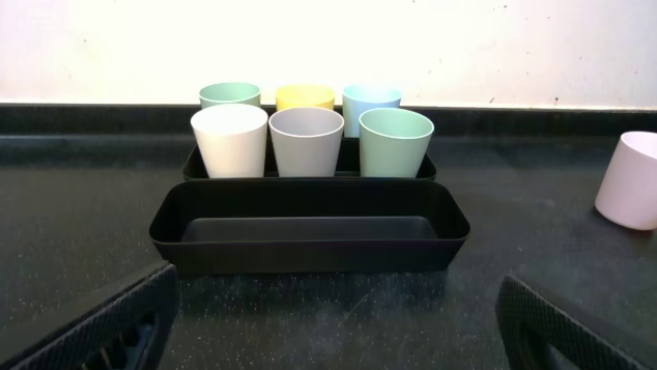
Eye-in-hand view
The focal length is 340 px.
the point at (472, 339) or the point at (588, 188) nearer to camera
Answer:
point at (472, 339)
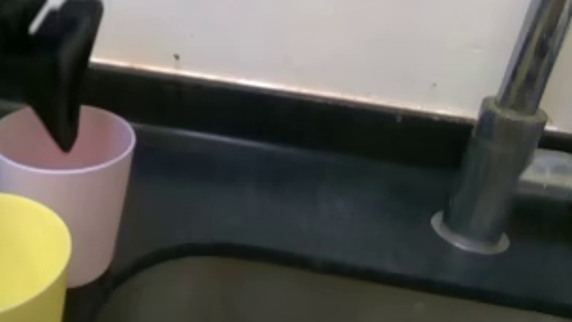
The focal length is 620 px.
the point at (185, 38) or the point at (196, 296) nearer to camera
Answer:
point at (196, 296)
